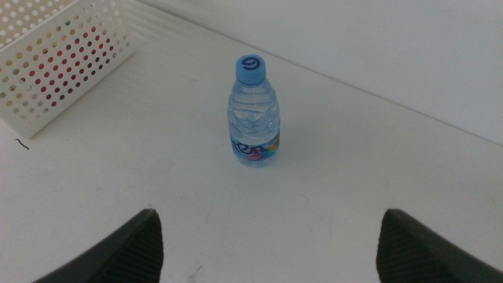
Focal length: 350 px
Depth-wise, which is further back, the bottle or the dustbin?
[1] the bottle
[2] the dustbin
[2] the dustbin

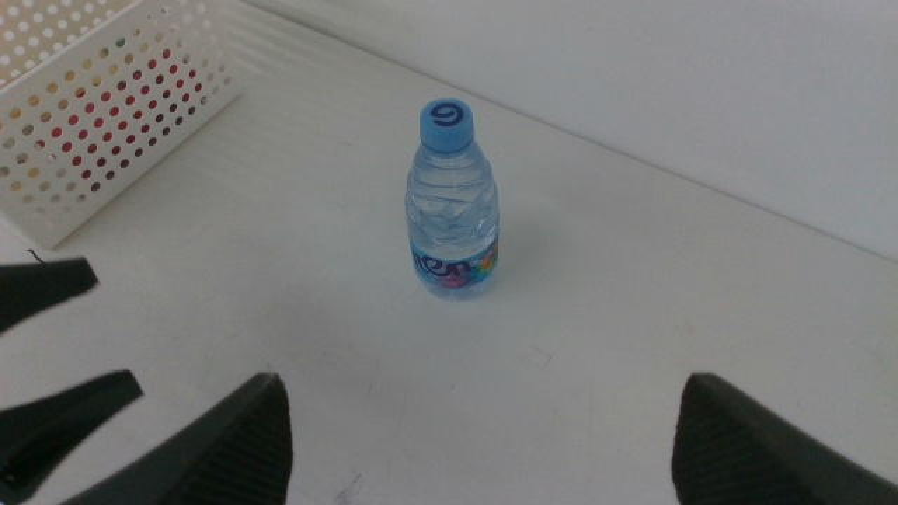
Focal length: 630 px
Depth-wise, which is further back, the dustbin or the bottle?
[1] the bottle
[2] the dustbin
[2] the dustbin

